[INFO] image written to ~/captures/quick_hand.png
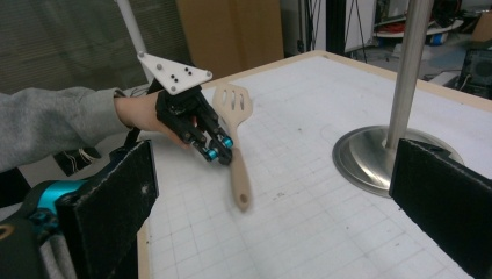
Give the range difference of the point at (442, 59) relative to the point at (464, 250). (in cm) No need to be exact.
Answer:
211 centimetres
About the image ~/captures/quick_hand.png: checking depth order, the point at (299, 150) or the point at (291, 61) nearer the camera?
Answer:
the point at (299, 150)
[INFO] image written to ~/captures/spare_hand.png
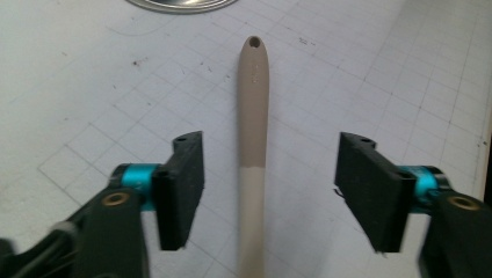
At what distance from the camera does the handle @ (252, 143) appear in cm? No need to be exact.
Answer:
16 centimetres
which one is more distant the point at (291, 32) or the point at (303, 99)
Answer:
the point at (291, 32)
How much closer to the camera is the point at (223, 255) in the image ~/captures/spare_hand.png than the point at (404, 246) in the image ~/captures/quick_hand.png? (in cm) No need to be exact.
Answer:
9 centimetres
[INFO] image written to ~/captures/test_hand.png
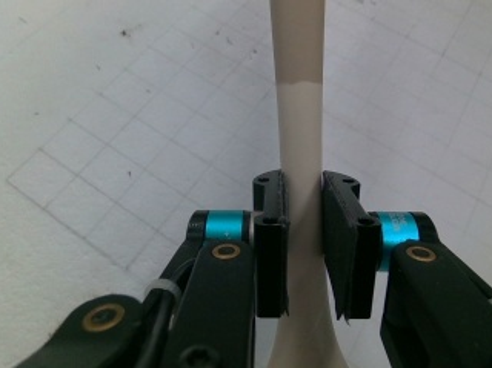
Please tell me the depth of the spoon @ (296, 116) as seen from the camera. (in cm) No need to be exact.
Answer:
9 centimetres
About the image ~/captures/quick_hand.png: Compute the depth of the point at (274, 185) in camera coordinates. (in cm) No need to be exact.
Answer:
32 centimetres
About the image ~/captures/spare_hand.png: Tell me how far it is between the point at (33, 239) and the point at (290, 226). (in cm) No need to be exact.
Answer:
14 centimetres
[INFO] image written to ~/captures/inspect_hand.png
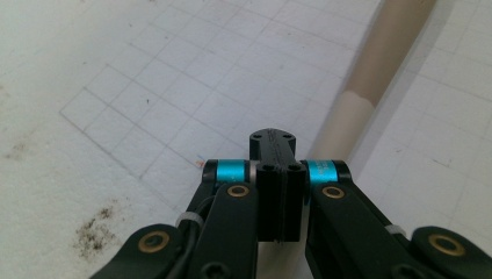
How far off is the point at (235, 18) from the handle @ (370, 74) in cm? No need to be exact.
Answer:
9 centimetres
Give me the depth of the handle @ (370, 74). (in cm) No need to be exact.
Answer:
12 centimetres
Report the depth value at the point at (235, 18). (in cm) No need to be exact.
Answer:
16 centimetres
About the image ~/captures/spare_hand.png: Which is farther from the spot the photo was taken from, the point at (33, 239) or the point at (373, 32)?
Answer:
the point at (373, 32)
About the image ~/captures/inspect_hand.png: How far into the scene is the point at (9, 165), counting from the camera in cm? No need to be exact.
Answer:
13 centimetres
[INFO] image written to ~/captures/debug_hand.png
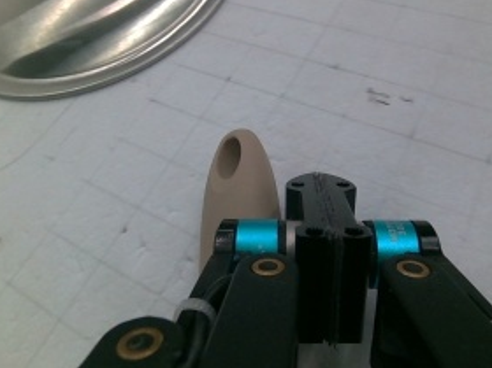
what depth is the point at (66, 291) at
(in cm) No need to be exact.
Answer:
12 centimetres
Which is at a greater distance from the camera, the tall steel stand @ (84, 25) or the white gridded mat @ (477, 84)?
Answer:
the tall steel stand
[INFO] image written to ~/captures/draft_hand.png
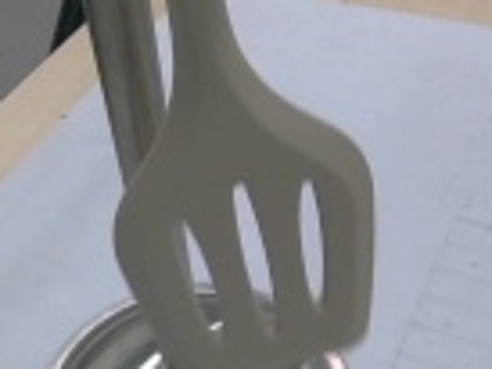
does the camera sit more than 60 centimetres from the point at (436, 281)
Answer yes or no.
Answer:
no
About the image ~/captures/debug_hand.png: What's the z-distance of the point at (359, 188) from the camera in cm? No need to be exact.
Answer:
11 centimetres
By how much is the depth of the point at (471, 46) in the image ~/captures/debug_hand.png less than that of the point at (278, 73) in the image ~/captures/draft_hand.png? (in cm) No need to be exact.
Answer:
42 centimetres
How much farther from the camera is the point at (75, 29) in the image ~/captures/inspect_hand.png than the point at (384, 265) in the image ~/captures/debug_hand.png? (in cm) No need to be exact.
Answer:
11 centimetres
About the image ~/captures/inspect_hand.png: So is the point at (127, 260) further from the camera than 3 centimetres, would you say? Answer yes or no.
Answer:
yes
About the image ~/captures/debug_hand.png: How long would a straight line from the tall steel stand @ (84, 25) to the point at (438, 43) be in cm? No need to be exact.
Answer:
14 centimetres
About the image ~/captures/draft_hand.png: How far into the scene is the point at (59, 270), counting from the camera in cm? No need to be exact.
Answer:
42 centimetres
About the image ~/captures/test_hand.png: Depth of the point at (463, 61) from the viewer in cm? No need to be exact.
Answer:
19 centimetres
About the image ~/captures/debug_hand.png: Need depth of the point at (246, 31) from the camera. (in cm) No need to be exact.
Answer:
16 centimetres
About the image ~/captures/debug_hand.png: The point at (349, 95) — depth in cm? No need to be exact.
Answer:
13 centimetres
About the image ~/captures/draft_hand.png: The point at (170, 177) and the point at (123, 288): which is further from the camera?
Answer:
the point at (123, 288)
